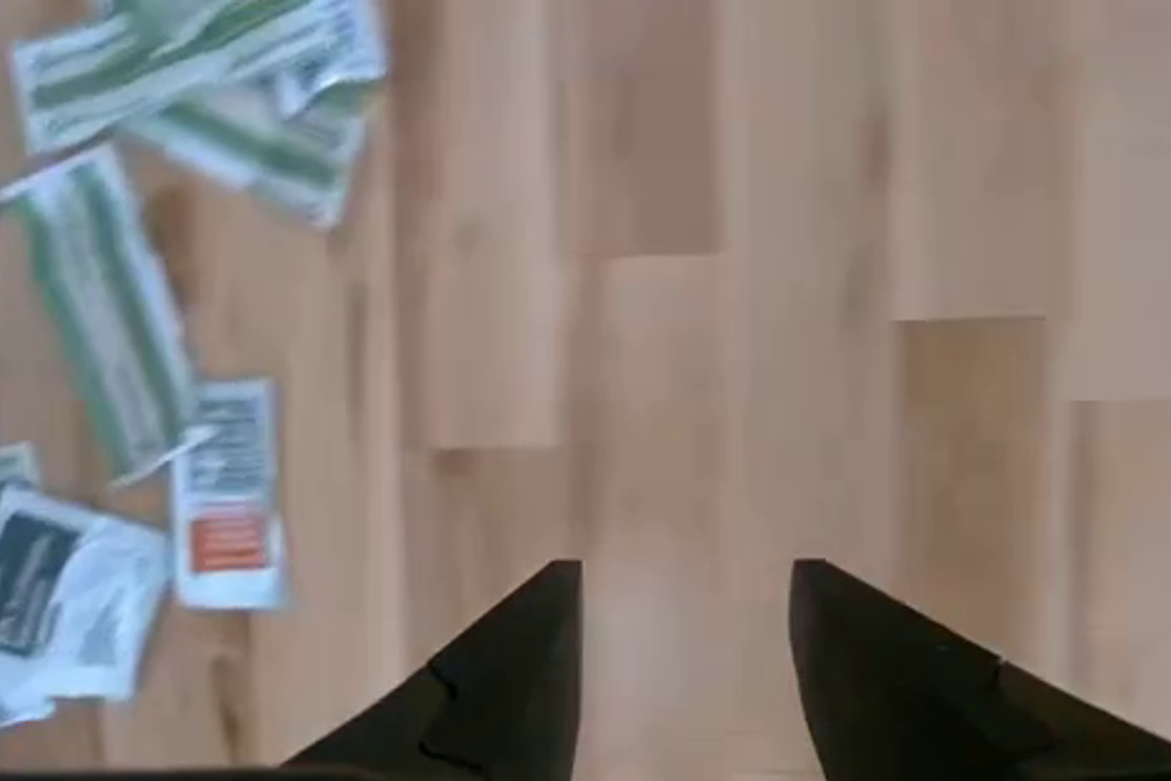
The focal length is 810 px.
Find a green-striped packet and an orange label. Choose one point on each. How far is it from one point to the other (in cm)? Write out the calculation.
Green-striped packet: pixel (96, 264), depth ≈ 22.1 cm
Orange label: pixel (223, 534), depth ≈ 22.3 cm
Gap in the image plane ≈ 8.2 cm
Depth gap = 22.3 - 22.1 = 0.2 cm
Total distance = √(gap in the image plane² + depth gap²) = √(8.2² + 0.2²) = 8.2 cm
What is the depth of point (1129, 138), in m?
0.200
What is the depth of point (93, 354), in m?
0.222
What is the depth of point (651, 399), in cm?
21.3
